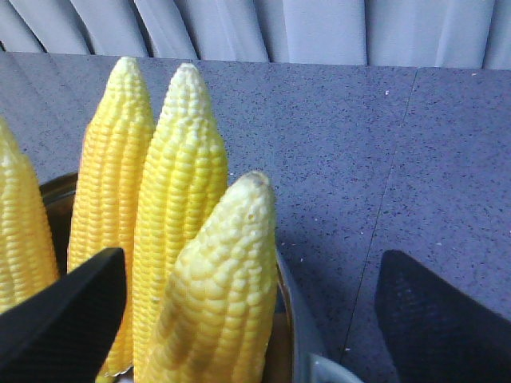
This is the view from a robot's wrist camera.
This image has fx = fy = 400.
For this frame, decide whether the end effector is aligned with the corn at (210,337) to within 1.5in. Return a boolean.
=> True
